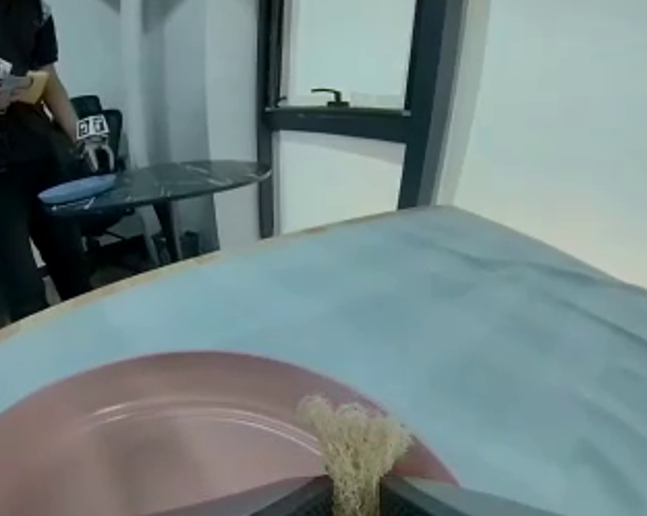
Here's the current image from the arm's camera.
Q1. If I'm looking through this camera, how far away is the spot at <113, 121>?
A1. It's 1708 millimetres away.

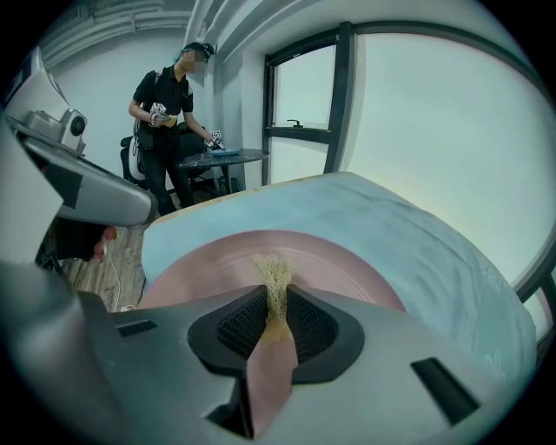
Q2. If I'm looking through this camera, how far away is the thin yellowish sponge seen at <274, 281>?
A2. It's 102 millimetres away.

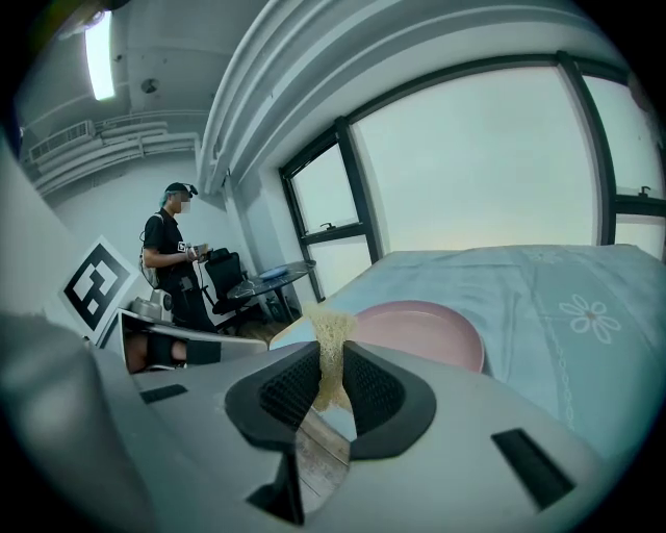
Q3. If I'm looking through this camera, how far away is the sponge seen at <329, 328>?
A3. It's 104 millimetres away.

